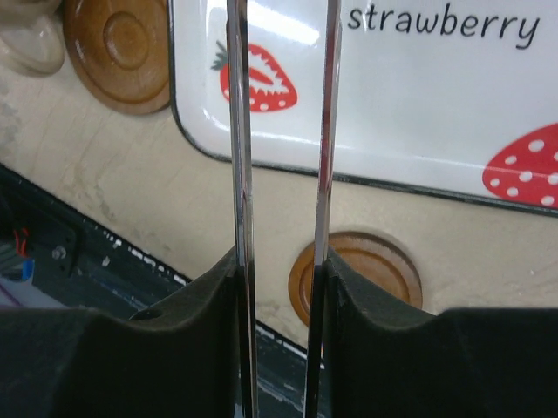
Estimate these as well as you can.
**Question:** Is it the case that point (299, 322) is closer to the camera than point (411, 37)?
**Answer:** no

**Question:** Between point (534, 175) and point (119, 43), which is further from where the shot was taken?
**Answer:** point (119, 43)

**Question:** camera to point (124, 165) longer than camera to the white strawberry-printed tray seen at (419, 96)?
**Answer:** yes

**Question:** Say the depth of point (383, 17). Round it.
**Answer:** roughly 21 centimetres

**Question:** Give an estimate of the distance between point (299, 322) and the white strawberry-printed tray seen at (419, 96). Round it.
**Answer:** roughly 22 centimetres

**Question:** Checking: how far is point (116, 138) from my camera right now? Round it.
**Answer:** roughly 30 centimetres

